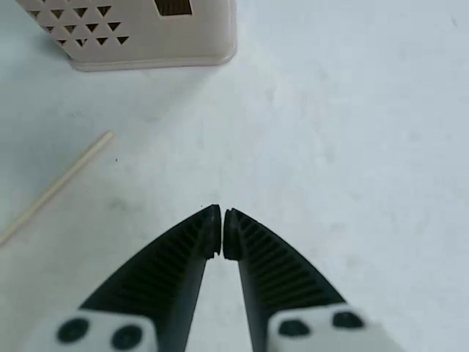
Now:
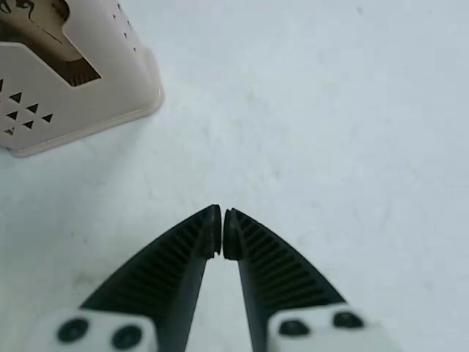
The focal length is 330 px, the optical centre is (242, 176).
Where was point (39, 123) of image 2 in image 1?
[111, 42]
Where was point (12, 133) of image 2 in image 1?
[81, 44]
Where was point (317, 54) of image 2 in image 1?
[399, 52]
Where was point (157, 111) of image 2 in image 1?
[225, 64]
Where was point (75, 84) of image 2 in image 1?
[164, 13]
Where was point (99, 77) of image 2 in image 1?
[190, 13]
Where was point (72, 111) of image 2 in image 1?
[149, 39]
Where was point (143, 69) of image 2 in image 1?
[229, 17]
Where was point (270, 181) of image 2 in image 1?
[320, 164]
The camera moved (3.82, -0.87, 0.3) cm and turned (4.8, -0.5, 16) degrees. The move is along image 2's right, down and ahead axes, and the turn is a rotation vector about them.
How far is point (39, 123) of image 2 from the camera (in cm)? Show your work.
Match in image 1: (111, 42)
Lens distortion: small
Without the rotation = (111, 42) rotated by (-4.8, 0.5, -16) degrees = (90, 112)
Shift in x = 90 − 39 = 51 px
Pixels from centre = 90 − 242 = -152 px
Depth = (focal length × move right − pixels from centre × move ahead) / shift = (330 × 3.82 − (-152) × 0.3) / 51 = (1260.6 − (-45.6)) / 51 = 1306.2 / 51 = 25.6 cm
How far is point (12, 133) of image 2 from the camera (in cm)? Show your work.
Match in image 1: (81, 44)
Lens distortion: small
Without the rotation = (81, 44) rotated by (-4.8, 0.5, -16) degrees = (63, 122)
Shift in x = 63 − 12 = 51 px
Pixels from centre = 63 − 242 = -179 px
Depth = (focal length × move right − pixels from centre × move ahead) / shift = (330 × 3.82 − (-179) × 0.3) / 51 = (1260.6 − (-53.7)) / 51 = 1314.3 / 51 = 25.8 cm
